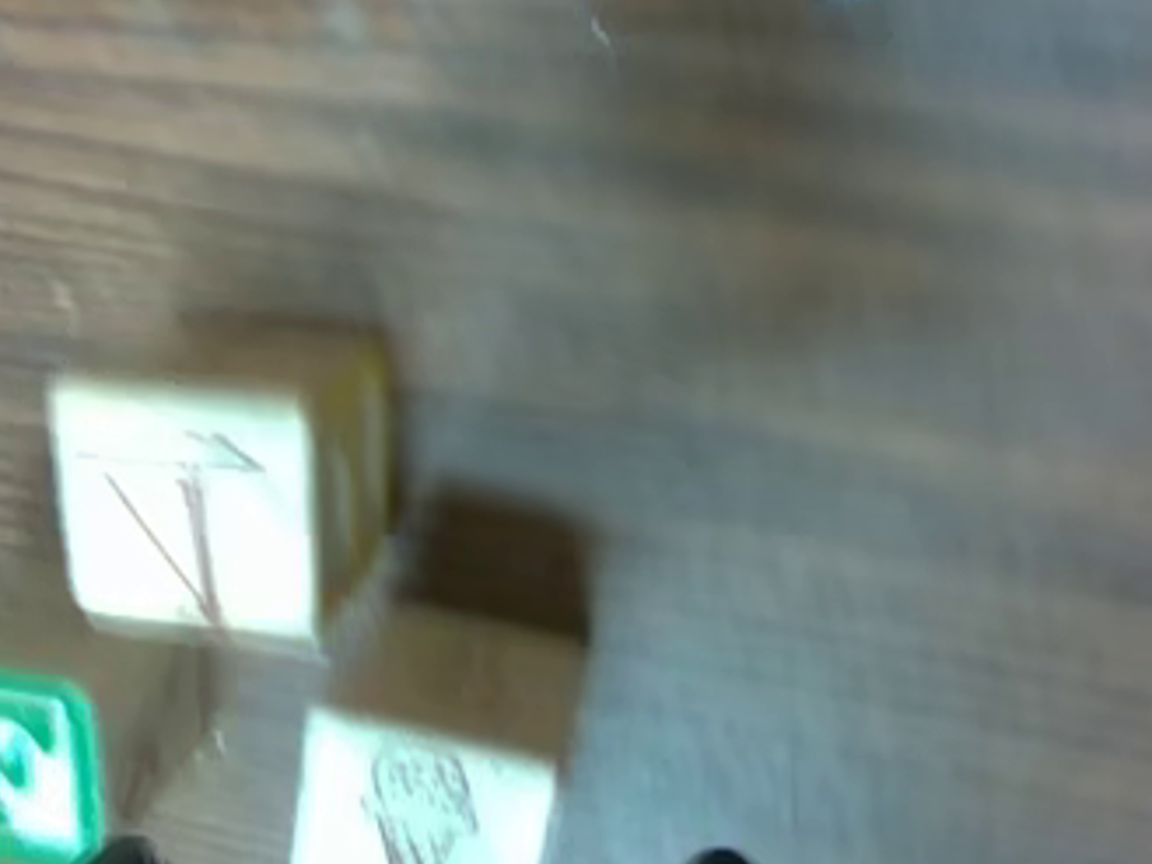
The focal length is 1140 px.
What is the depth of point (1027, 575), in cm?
13.8
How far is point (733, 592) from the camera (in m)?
0.147
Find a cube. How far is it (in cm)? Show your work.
Location: (442, 722)
Endpoints: (304, 750), (554, 803)
Size in pixels = sqrt((554 - 304)**2 + (803 - 750)**2) = 256 px
Actual size ~ 3.0 cm
Depth = focal length * actual size / size in pixels = 1140 * 3.0 / 256 = 13.4 cm
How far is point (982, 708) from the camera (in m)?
0.145
